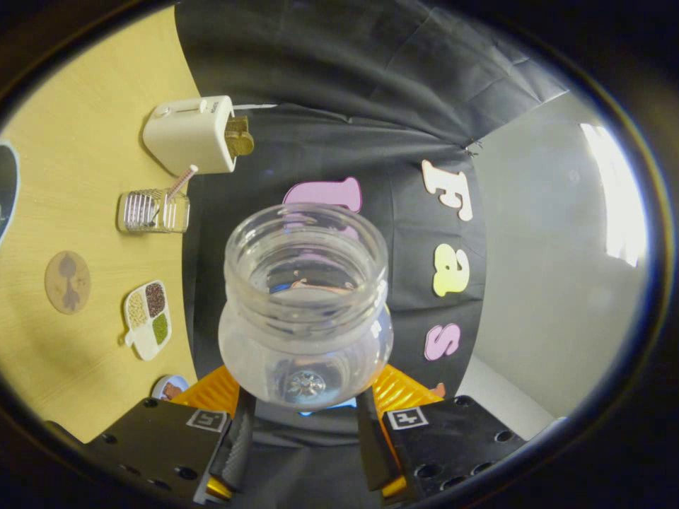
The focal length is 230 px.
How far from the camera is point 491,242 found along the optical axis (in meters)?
1.268

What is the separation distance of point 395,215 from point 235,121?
66.2 cm

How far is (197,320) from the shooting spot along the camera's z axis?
0.610 m

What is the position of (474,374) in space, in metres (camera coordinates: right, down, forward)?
(0.989, 0.924, 1.206)

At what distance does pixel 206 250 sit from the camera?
0.651 meters

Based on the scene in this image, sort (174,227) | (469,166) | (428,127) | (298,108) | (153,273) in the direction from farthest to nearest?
(469,166)
(428,127)
(298,108)
(153,273)
(174,227)

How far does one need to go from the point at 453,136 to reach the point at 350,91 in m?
0.625

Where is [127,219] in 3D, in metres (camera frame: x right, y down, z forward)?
(-0.311, -0.066, 0.235)

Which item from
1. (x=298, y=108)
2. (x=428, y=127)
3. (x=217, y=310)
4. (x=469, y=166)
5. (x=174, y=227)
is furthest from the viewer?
(x=469, y=166)

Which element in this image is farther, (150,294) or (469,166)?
(469,166)

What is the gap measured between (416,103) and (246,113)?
712mm

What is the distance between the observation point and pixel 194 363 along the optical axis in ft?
1.889

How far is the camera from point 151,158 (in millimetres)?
305

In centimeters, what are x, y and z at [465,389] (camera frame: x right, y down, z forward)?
(88.0, 98.5, 110.9)

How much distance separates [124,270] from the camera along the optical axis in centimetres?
25.1

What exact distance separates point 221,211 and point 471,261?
1089 millimetres

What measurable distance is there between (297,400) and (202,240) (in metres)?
0.718

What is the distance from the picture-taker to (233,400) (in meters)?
0.075

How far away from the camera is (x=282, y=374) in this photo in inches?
3.21

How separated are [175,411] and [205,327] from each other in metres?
0.697

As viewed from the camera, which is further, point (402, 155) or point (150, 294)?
point (402, 155)

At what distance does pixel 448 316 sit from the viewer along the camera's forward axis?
3.004 feet
